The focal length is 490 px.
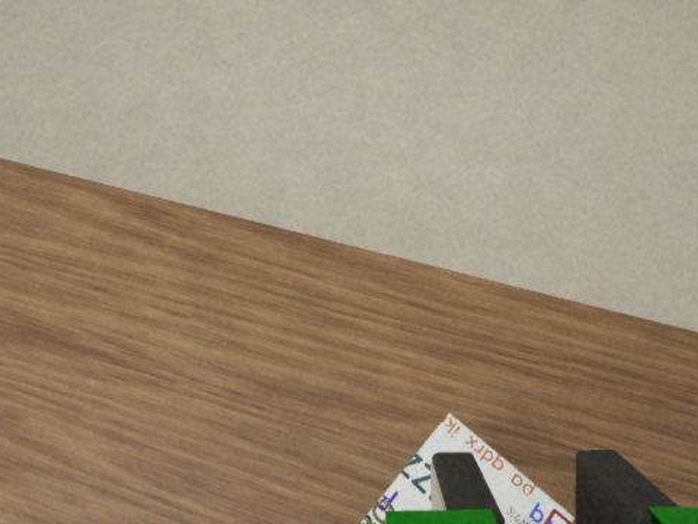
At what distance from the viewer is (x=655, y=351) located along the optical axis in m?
0.29

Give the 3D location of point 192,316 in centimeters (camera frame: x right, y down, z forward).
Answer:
(-10.0, 3.5, 31.2)

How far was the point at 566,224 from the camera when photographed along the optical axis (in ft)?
3.82

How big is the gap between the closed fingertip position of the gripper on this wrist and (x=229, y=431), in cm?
20.0

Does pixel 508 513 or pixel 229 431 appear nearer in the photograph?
pixel 508 513

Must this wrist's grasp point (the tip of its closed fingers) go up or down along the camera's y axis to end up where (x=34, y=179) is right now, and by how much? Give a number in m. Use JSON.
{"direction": "up", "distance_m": 0.117}

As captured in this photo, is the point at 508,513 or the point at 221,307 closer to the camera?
the point at 508,513

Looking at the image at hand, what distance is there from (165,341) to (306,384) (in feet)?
0.30

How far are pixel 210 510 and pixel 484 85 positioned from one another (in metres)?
1.45

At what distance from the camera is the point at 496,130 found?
1346 millimetres

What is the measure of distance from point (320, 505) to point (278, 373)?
0.08 meters

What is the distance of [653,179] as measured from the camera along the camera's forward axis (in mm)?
1237

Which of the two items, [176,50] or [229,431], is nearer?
[229,431]

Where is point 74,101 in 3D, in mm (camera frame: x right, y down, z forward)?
(-807, -473, 1446)

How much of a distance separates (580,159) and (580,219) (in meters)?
0.20

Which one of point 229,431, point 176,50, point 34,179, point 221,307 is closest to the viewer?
point 229,431

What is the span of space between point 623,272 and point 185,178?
1.09m

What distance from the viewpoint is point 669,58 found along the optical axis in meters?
1.50

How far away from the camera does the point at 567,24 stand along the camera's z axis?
1.61m

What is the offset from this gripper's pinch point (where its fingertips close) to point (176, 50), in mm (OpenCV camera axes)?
(-593, -733, 1464)

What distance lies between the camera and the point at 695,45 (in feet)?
5.04

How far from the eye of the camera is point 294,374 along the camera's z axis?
289mm

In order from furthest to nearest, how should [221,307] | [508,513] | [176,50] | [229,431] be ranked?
[176,50] → [221,307] → [229,431] → [508,513]

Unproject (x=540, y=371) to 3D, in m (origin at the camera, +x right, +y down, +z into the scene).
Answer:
(0.113, 0.065, 0.287)

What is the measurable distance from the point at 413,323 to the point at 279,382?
8.9cm

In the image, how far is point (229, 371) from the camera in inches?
11.46

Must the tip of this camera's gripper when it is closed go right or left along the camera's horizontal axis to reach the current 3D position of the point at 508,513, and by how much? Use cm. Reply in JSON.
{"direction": "right", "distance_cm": 2.3}
